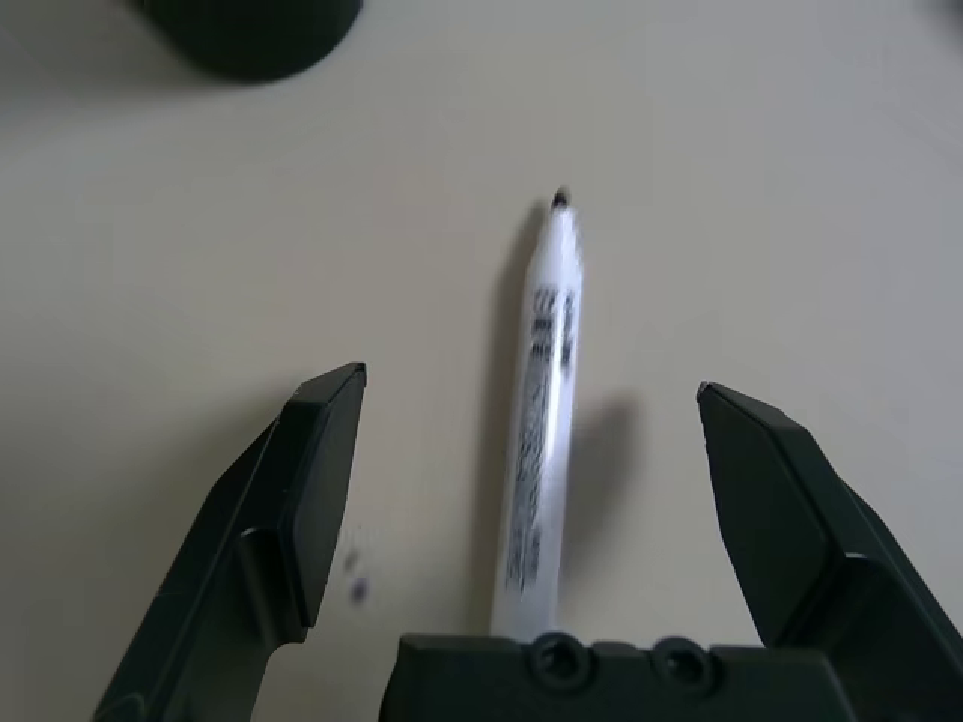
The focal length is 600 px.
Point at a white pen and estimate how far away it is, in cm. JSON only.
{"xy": [542, 408], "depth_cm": 13.8}
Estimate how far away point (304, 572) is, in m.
0.09
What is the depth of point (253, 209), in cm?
15.5
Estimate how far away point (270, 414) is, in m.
0.15
